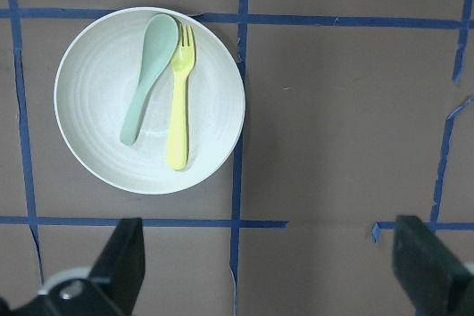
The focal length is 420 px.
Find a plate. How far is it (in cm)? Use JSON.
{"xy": [100, 65], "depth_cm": 44.9}
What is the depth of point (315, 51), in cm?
45.5
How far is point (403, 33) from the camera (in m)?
0.452
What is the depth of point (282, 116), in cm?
47.2
